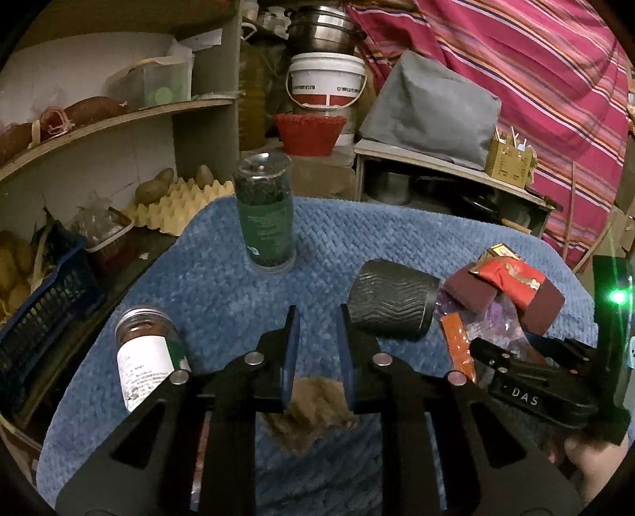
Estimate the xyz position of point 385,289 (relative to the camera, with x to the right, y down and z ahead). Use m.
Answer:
(0.056, 0.030, 0.196)

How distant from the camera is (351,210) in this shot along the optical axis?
381mm

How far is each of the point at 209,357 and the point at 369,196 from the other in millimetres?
799

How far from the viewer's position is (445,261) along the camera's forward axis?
0.30 meters

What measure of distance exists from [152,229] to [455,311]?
0.63m

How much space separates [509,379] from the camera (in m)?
0.10

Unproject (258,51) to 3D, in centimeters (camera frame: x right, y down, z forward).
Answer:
(-21.1, -72.3, 63.7)

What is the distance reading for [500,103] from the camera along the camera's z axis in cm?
53.3

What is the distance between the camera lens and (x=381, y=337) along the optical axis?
0.21m

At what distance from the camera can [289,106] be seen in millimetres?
841

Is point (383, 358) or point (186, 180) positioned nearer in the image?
point (383, 358)

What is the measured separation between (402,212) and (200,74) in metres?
0.68

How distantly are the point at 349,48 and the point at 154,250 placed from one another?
967mm

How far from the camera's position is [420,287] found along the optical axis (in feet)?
0.62

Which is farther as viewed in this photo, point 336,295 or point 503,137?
point 503,137

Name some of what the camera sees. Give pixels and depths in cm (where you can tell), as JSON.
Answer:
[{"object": "blue crate", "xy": [40, 318]}, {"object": "blue knitted cloth", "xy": [222, 286], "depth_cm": 25.0}, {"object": "tall green jar", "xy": [266, 214], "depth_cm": 21.7}, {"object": "brown crumpled wad", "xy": [314, 413]}, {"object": "egg tray", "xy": [179, 206], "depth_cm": 55.8}, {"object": "white-labelled jar", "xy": [147, 357], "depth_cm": 11.9}]

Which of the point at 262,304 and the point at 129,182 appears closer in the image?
the point at 262,304

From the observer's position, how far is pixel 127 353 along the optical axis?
0.12m
